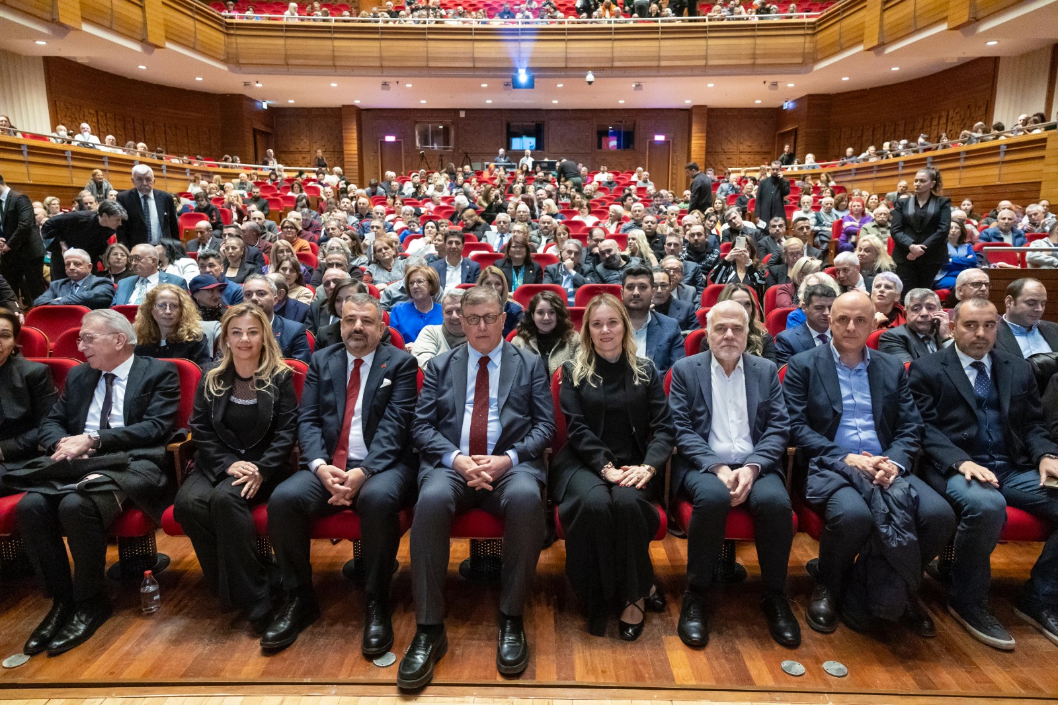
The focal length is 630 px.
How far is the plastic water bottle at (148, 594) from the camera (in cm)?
205.5
